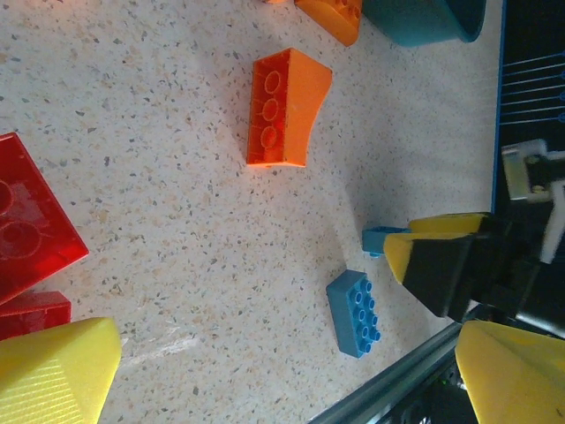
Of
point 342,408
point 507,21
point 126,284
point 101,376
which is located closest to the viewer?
point 101,376

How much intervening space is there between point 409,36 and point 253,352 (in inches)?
11.30

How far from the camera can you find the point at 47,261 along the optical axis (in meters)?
0.119

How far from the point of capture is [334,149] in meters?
0.270

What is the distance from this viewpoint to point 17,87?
0.128 metres

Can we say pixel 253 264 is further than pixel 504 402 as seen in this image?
Yes

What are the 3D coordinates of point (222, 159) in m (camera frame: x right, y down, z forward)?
(-0.034, -0.030, 0.195)

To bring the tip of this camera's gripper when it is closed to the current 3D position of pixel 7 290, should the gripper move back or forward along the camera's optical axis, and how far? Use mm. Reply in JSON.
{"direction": "forward", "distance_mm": 18}

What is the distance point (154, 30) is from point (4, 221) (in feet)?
0.356

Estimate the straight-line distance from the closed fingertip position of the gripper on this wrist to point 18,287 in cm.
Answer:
9.1

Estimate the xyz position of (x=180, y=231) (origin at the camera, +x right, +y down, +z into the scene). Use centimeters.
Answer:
(-5.3, 1.1, 17.9)

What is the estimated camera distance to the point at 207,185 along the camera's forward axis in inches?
7.46

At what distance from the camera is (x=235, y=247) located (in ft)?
0.673

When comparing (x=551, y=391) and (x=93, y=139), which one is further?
(x=93, y=139)

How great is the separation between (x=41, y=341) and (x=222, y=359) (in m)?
0.141

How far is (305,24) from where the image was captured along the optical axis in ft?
0.786

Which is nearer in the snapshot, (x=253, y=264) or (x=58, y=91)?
(x=58, y=91)

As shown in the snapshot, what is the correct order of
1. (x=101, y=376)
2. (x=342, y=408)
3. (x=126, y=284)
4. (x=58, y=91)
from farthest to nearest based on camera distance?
1. (x=342, y=408)
2. (x=126, y=284)
3. (x=58, y=91)
4. (x=101, y=376)

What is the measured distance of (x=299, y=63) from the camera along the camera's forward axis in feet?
0.628

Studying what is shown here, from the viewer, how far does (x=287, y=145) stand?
188 mm

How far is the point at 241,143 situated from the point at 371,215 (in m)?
0.160

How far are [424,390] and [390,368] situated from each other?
94 millimetres

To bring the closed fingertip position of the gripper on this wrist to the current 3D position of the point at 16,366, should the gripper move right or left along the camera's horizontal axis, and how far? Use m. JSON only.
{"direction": "left", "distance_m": 0.053}

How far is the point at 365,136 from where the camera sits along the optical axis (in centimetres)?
30.1

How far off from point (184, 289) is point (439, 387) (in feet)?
1.300

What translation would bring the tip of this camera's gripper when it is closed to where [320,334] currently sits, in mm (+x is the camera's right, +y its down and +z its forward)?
(29, 62, 176)

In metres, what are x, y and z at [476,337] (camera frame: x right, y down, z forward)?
(0.048, 0.031, 0.084)
